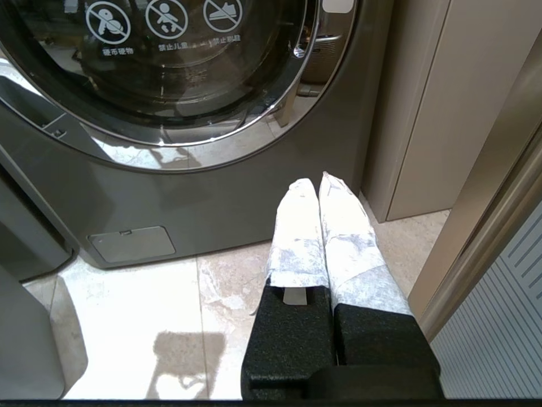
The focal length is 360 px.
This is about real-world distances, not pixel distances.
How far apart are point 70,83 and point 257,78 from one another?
0.273m

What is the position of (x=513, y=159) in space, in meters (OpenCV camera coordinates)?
(0.211, -0.038, 0.303)

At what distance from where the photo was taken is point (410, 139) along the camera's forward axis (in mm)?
710

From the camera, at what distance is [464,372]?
1.629ft

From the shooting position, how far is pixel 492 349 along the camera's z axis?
427 mm

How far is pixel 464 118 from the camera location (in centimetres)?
69.2

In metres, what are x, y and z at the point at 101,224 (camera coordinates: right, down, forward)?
(-0.345, 0.042, 0.756)

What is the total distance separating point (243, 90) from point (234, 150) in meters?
0.109

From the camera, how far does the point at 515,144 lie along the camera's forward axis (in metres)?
0.299

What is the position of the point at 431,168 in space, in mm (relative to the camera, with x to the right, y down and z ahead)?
(357, -79, 789)

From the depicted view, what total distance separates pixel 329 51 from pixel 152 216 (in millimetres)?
470

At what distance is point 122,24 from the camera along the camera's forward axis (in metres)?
0.487

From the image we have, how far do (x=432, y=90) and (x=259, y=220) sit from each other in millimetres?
443

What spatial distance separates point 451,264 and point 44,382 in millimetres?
712

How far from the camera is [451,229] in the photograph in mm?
419

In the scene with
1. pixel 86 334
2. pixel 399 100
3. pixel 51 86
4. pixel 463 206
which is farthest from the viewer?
pixel 86 334

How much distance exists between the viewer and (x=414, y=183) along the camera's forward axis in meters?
0.820

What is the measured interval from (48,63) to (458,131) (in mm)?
717

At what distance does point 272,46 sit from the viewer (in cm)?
55.2

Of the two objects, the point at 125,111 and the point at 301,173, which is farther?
the point at 301,173

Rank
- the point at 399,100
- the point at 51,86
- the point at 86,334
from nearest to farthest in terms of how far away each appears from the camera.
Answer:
the point at 51,86
the point at 399,100
the point at 86,334

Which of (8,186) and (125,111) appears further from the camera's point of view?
(8,186)
